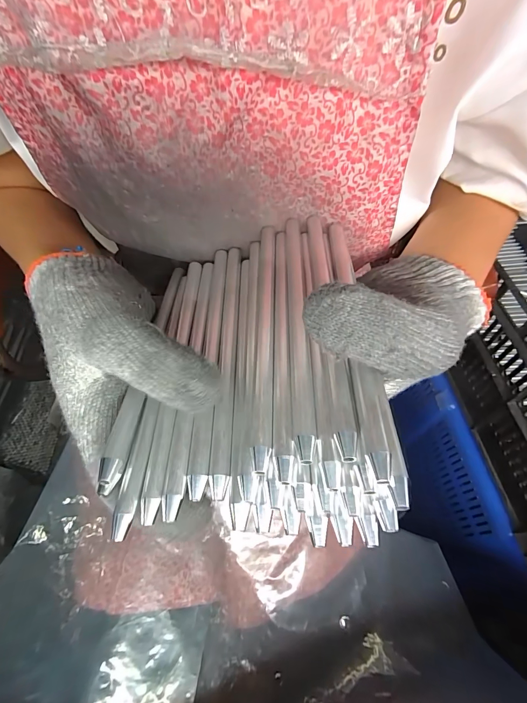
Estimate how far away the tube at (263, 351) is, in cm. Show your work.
Opposite edges: (269, 227), (260, 475)
Real size ≈ 12.7 cm
Apparent size = √((269 − 260)² + (475 − 227)²) = 248 px
Focal length ≈ 320 px
Distance from the camera = focal length × real size / apparent size = 320 × 12.7 / 248 = 16.4 cm
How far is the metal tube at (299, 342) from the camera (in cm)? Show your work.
Opposite edges: (296, 220), (306, 464)
Real size ≈ 12.2 cm
Apparent size = √((306 − 296)² + (464 − 220)²) = 244 px
Distance from the camera = focal length × real size / apparent size = 320 × 12.2 / 244 = 16.0 cm
